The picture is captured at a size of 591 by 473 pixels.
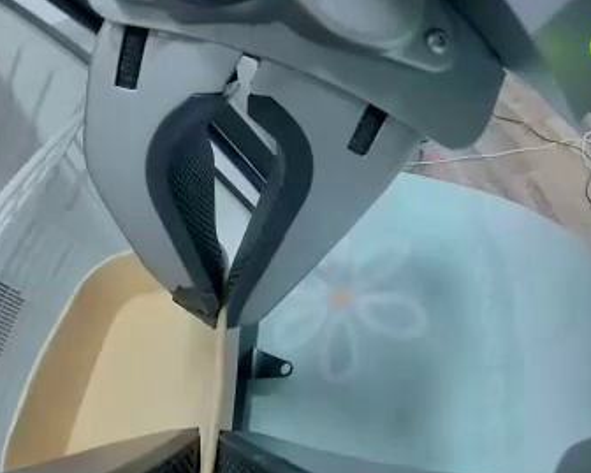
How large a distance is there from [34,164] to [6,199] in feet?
0.139

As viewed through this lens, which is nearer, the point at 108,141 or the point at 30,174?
the point at 108,141

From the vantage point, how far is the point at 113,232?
0.320 metres

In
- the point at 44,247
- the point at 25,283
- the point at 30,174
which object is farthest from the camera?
the point at 44,247

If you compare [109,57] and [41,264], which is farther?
[41,264]

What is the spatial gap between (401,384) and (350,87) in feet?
0.626

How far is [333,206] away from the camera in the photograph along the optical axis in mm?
102

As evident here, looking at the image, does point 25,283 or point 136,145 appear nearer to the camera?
point 136,145

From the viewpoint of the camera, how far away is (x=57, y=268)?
24.7 centimetres

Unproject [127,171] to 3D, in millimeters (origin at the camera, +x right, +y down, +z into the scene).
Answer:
(-57, -26, 83)

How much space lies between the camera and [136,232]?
0.304 ft

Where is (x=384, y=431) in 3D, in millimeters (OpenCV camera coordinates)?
(72, 133, 162)

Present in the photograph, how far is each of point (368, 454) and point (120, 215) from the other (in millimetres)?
216

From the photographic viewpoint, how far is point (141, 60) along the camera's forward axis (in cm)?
6.6

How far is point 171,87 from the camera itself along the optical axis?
7.1 cm

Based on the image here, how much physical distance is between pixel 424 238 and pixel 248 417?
0.229 metres

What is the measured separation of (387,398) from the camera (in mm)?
177

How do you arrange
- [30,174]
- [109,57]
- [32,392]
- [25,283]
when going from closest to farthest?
1. [109,57]
2. [32,392]
3. [30,174]
4. [25,283]

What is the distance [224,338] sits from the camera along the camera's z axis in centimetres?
10.8

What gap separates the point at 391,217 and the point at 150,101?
24.5 centimetres

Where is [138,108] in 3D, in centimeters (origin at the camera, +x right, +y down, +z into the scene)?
(-4.6, -4.3, 7.2)

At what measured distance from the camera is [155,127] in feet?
0.251

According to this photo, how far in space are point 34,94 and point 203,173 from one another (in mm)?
240
